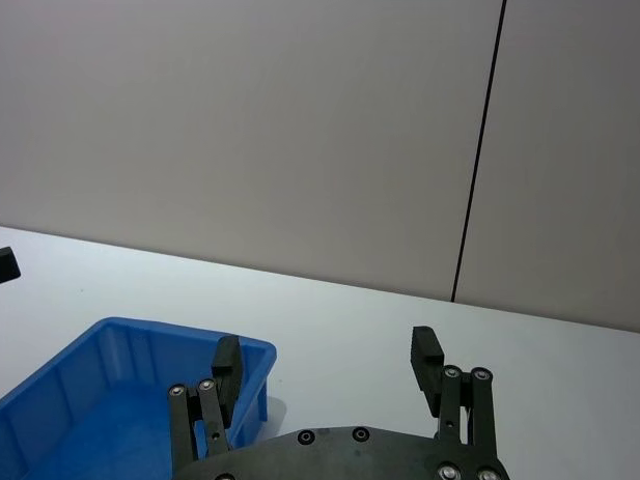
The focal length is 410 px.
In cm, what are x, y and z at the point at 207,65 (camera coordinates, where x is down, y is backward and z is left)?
(-23.1, -53.5, 14.8)

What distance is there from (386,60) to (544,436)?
1.386 ft

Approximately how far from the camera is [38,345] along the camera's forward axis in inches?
18.08

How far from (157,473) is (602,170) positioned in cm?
53.1

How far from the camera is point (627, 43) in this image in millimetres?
404

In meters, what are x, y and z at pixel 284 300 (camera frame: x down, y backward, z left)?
(0.082, -0.559, 0.048)

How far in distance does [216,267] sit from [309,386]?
0.940ft

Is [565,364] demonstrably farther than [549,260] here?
No

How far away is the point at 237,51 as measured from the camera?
0.523m

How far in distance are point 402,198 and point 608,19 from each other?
27.4cm

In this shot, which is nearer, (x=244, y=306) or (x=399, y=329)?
(x=399, y=329)

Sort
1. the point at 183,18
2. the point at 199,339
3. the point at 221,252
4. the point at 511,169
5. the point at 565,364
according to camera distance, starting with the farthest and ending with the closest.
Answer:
the point at 221,252
the point at 183,18
the point at 511,169
the point at 565,364
the point at 199,339

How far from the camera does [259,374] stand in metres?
0.324

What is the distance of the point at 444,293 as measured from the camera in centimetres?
56.8

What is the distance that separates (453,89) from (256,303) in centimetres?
36.1

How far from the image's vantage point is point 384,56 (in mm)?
478

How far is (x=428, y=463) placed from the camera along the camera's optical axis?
0.329ft

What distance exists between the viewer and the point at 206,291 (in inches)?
22.48

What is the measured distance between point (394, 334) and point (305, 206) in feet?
0.699

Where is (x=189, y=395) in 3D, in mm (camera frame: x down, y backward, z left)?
(54, -140, 45)

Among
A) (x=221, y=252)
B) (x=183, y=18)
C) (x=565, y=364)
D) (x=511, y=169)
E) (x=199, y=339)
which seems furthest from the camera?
(x=221, y=252)

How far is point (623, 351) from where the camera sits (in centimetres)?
46.2

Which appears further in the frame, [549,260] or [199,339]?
[549,260]
